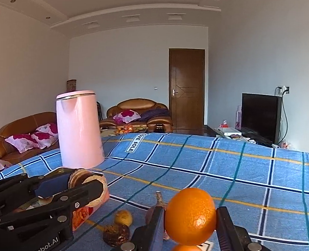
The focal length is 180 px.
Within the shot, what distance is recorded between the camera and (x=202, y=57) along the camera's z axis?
171.99 inches

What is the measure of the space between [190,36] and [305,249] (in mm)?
4851

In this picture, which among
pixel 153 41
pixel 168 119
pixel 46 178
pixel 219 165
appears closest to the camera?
pixel 46 178

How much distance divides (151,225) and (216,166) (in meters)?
0.350

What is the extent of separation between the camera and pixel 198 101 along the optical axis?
4.563m

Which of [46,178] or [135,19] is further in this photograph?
[135,19]

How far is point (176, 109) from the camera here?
4.584m

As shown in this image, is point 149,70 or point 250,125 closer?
point 250,125

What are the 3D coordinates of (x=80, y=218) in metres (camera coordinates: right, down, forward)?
(-0.128, 0.142, 0.255)

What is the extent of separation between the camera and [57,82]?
12.943 ft

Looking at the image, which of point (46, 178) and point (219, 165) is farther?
point (219, 165)

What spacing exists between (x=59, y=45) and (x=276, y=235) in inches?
199.52

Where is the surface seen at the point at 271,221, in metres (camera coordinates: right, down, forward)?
(0.179, 0.143, 0.212)

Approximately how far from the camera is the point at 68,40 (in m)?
4.219

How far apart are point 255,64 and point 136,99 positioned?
2.758 metres

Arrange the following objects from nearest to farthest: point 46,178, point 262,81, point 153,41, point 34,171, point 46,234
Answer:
point 46,234 < point 46,178 < point 34,171 < point 262,81 < point 153,41

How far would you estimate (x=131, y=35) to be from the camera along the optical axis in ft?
14.039

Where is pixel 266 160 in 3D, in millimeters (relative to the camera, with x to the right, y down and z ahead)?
(256, 73, 363)

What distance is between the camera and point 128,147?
0.567 metres

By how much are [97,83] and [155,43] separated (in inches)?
67.08

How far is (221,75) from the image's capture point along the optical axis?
341.2 centimetres

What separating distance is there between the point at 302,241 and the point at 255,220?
86 millimetres

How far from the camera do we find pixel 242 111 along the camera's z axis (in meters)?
2.064
